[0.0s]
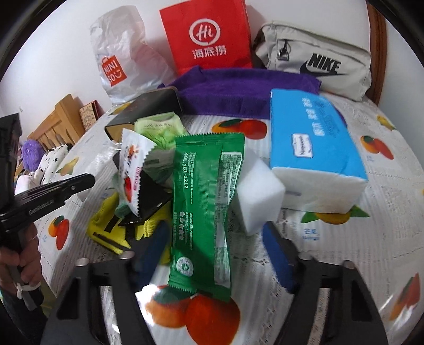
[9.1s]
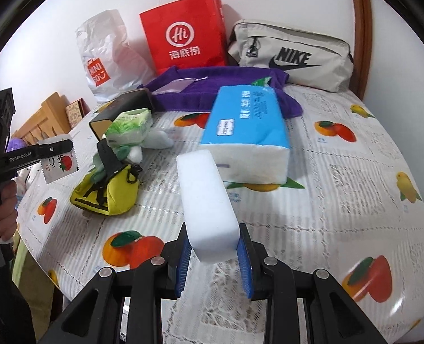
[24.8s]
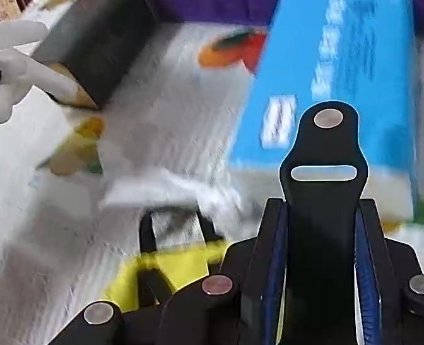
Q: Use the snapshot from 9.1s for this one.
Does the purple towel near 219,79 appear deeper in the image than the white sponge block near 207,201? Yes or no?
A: yes
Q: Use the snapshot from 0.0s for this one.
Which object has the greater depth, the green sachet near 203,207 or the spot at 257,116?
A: the spot at 257,116
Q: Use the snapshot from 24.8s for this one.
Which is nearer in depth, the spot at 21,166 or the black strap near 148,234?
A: the black strap near 148,234
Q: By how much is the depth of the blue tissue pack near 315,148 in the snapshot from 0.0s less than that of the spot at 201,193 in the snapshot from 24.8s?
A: 14.7 centimetres
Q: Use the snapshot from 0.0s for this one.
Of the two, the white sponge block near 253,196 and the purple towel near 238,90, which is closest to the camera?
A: the white sponge block
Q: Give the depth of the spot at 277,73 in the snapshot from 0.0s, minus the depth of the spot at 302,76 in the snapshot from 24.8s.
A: 13.4 centimetres
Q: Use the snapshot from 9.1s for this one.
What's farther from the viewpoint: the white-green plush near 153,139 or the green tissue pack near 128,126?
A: the white-green plush
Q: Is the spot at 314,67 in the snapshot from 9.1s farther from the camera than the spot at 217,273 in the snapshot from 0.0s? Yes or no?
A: yes
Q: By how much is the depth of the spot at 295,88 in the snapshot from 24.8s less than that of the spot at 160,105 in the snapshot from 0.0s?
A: 3.0 centimetres
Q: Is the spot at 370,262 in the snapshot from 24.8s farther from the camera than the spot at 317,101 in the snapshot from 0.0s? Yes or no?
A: no
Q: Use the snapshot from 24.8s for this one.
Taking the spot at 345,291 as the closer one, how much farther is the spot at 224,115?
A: approx. 17.9 centimetres
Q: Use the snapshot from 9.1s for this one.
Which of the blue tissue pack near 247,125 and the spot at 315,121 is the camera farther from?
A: the spot at 315,121
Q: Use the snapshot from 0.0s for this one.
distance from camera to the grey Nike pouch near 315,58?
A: approx. 26.1 centimetres
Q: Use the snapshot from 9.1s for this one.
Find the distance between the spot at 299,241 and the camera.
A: approx. 13.8 centimetres
